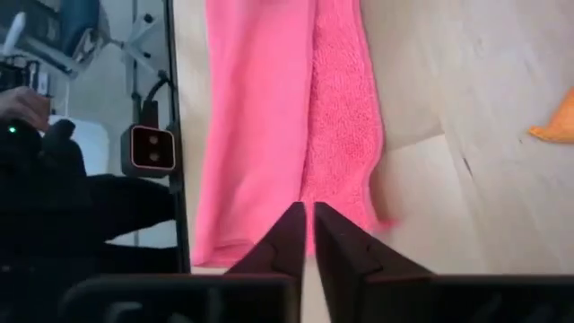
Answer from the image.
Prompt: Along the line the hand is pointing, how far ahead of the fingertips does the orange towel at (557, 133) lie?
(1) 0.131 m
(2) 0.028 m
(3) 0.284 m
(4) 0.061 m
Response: (2)

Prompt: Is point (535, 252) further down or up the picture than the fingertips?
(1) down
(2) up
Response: (1)

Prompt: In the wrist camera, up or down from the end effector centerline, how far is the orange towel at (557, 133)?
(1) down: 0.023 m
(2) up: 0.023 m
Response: (2)

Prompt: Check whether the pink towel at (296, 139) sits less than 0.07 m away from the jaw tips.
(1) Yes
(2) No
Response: (2)

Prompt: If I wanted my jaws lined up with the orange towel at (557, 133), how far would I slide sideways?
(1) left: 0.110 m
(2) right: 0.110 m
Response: (2)

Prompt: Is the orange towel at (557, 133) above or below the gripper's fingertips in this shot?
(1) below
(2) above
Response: (2)

